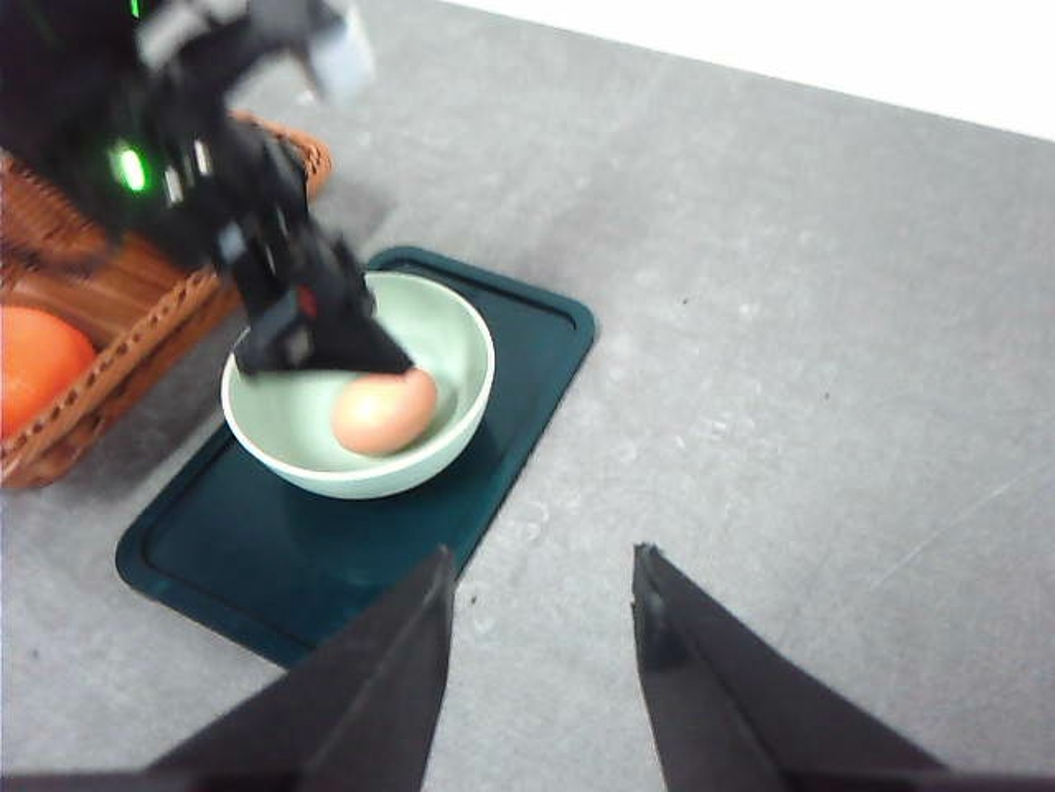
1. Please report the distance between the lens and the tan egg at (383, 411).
Roughly 14.9in from the viewpoint.
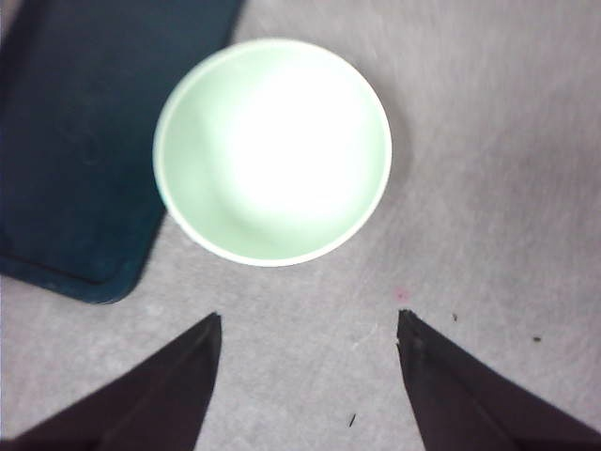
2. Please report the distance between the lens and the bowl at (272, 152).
Roughly 12.0in from the viewpoint.
